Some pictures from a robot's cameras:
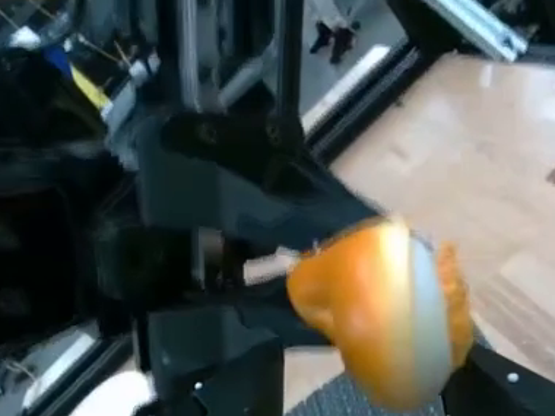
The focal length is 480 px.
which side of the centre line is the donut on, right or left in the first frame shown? right
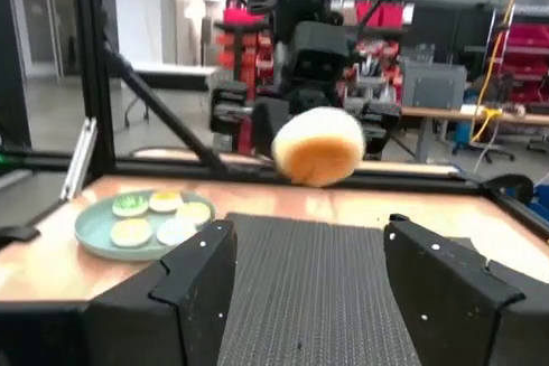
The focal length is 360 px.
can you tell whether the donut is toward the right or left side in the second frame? left
